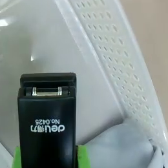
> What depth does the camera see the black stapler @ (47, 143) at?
11.5 cm
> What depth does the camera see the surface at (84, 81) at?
25.8 cm
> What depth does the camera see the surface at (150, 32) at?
27.4 cm
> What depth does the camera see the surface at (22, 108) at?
11.1 cm
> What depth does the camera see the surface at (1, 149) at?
23.0 cm
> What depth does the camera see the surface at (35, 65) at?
23.3 cm
